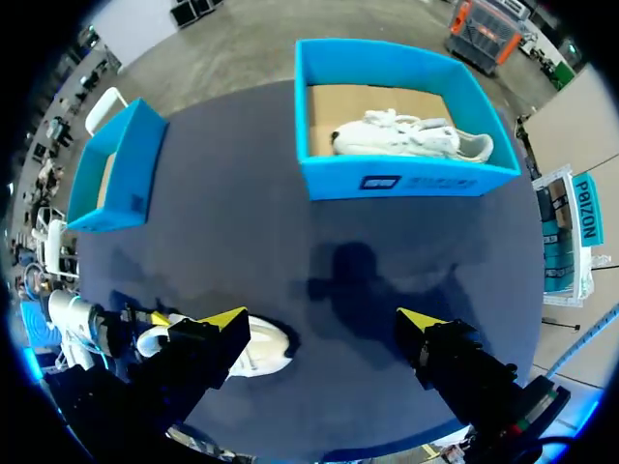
Which object, pixel (x=274, y=91) or the shoe at pixel (x=259, y=353), has more distance to the camera? Answer: pixel (x=274, y=91)
please estimate depth for pixel (x=412, y=89)
Give it in mm. Answer: Depth: 376 mm.
the camera and pixel (x=202, y=183) less than 800 mm apart? Answer yes or no. Answer: yes
How far away does pixel (x=389, y=240) sit from the point where this was shot (mm)? Answer: 342 mm from the camera.
Can you tell how far pixel (x=371, y=235) is from the camera (mm)? Answer: 343 mm from the camera.
From this vantage point, how far off is pixel (x=288, y=124) (mm)? Answer: I'd estimate 374 mm.
Let me know the depth of pixel (x=341, y=258). Give it in mm. Answer: Its depth is about 339 mm.
